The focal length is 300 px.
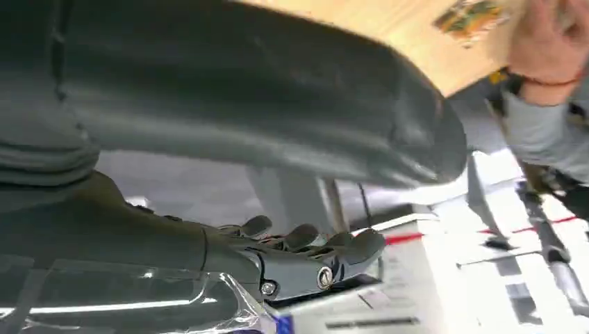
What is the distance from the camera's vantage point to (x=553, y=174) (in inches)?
57.89

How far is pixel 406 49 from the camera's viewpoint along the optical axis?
367 mm

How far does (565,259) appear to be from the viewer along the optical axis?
4.518 feet

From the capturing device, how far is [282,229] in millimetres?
1033
